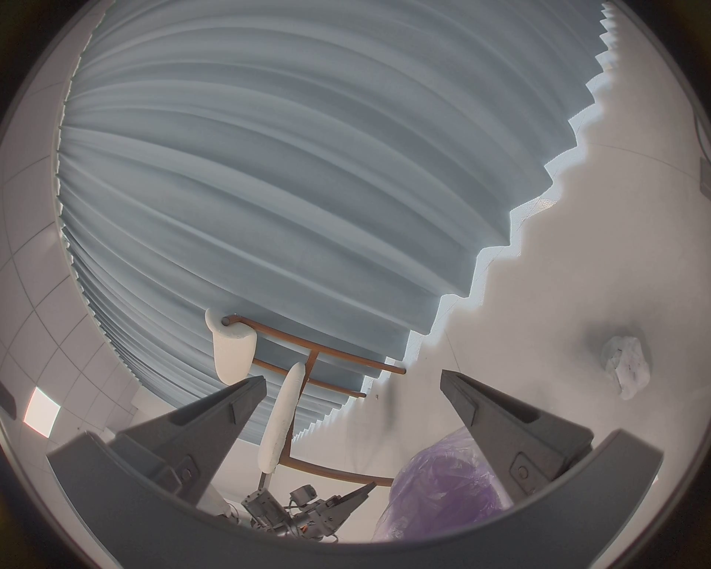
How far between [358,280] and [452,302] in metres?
0.371

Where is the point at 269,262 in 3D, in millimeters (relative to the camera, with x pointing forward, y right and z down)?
(540, -255, -66)

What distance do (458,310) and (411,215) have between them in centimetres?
37.3

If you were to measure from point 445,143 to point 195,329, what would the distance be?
4.133 feet

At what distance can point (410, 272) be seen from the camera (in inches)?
23.69

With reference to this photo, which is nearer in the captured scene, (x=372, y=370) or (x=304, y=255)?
(x=304, y=255)

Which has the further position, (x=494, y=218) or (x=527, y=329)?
(x=494, y=218)

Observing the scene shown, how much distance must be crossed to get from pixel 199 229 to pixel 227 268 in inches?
7.04

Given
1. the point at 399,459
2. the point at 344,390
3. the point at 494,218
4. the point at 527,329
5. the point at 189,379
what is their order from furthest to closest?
the point at 189,379, the point at 344,390, the point at 399,459, the point at 494,218, the point at 527,329

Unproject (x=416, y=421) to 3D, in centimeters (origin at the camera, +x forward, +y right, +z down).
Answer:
(56.4, 21.0, 46.9)

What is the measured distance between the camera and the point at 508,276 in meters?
0.480

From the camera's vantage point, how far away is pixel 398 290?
649 mm

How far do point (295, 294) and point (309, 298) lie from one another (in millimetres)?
53

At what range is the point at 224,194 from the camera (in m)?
0.500

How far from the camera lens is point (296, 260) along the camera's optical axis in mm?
563

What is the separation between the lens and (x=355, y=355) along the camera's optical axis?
721mm

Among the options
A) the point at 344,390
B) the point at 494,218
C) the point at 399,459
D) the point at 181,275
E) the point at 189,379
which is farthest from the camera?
the point at 189,379

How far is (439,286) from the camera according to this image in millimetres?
611

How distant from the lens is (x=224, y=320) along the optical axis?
50.7cm

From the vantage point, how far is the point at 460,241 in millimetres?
566

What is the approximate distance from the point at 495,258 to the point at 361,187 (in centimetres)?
49.0

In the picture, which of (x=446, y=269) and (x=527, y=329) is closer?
(x=527, y=329)

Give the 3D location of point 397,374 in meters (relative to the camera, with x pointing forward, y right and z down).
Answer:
(0.805, 0.188, 0.400)
